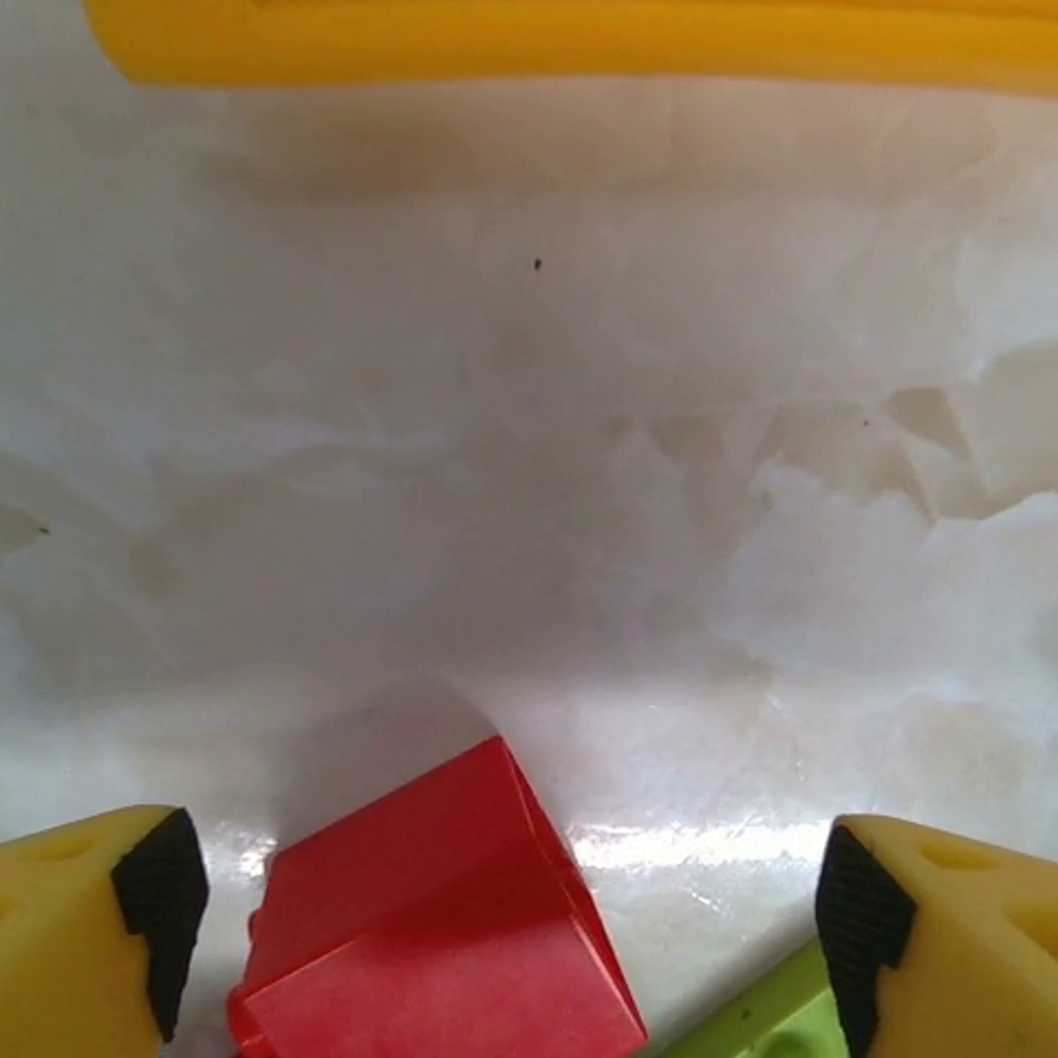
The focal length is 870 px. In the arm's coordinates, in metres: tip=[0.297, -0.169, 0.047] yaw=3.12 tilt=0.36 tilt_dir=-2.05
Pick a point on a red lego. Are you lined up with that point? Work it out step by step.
Red lego: at (430, 926)
Where the gripper would land: (490, 800)
Offset right in the picture ≈ -0.009 m
Offset up in the picture ≈ -0.012 m
Picture right, in the arm's axes = (cos(yaw), sin(yaw)) = (cos(3.12), sin(3.12)) = (-1.000, 0.022)
Picture up, in the arm's axes = (-sin(yaw), cos(yaw)) = (-0.022, -1.000)
Move = offset right × picture right + offset up × picture up = -0.009 × (-1.000, 0.022) + (-0.012) × (-0.022, -1.000) = (0.009, 0.012) m
Goal = tip + move = (0.297, -0.169) + (0.009, 0.012) = (0.306, -0.157) m
Distance to move = √(0.009² + 0.012²) = 0.015 m
Lined up (within 0.02 m)? 0.015 < 0.02, so yes
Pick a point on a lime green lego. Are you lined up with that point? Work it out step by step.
Lime green lego: at (783, 1015)
Where the gripper would land: (490, 800)
Offset right in the picture ≈ 0.048 m
Offset up in the picture ≈ -0.046 m
Picture right, in the arm's axes = (cos(yaw), sin(yaw)) = (cos(3.12), sin(3.12)) = (-1.000, 0.022)
Picture up, in the arm's axes = (-sin(yaw), cos(yaw)) = (-0.022, -1.000)
Move = offset right × picture right + offset up × picture up = 0.048 × (-1.000, 0.022) + (-0.046) × (-0.022, -1.000) = (-0.047, 0.047) m
Goal = tip + move = (0.297, -0.169) + (-0.047, 0.047) = (0.250, -0.122) m
Distance to move = √((-0.047)² + 0.047²) = 0.066 m
Lined up (within 0.02 m)? 0.066 ≥ 0.02, so no
